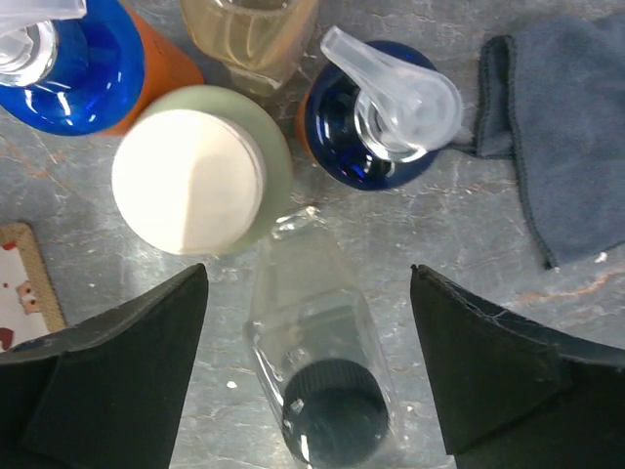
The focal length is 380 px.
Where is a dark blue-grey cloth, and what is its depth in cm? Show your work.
Position in the image: (552, 77)
Opposite edges: (550, 20), (550, 266)
Span in pixels = 266 - 20 = 246 px
Real span ≈ 18.0 cm
Distance from the camera = focal length * real span / span in pixels = 380 * 18.0 / 246 = 27.8 cm
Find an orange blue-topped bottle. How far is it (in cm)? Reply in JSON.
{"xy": [354, 126], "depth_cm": 12.3}
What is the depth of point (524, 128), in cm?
27.0
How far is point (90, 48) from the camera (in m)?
0.13
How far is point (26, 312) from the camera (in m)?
0.27
